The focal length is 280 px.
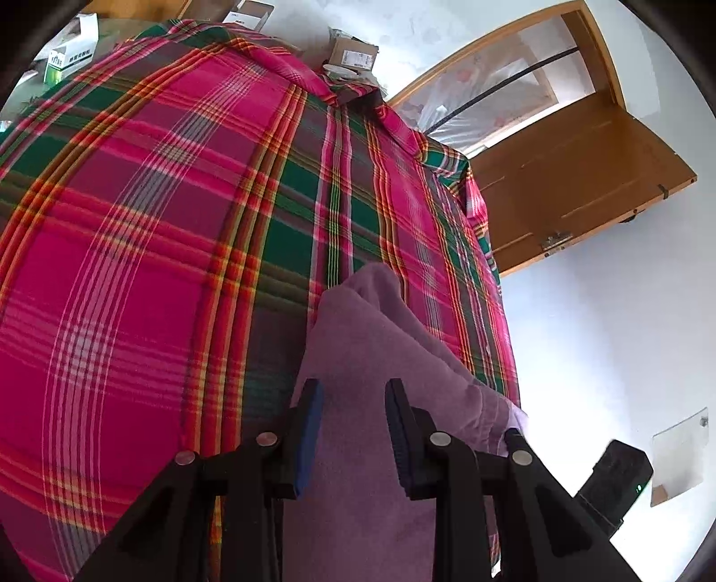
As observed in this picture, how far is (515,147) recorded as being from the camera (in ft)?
4.45

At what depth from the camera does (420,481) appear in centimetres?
6.7

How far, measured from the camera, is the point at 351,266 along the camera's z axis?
21.8cm

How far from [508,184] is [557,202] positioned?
385 millimetres

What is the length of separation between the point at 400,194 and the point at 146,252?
31.3 centimetres

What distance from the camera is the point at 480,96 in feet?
3.94

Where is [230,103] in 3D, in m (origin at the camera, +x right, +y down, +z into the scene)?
(-0.117, -0.199, 0.181)

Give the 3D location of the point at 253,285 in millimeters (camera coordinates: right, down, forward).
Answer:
(-59, -17, 152)

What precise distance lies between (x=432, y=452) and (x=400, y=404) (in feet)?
0.09

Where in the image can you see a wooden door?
[582,179]

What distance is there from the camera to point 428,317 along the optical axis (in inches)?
10.76

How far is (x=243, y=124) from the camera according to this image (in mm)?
186

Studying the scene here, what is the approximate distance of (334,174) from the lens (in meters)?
0.25

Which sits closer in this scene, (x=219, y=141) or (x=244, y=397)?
(x=244, y=397)

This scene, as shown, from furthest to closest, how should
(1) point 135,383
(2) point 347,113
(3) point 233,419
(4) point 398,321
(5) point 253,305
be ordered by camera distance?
(2) point 347,113, (4) point 398,321, (5) point 253,305, (3) point 233,419, (1) point 135,383

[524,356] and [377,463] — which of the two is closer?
[377,463]

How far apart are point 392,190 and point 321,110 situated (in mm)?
151

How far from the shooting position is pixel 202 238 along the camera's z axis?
0.449ft
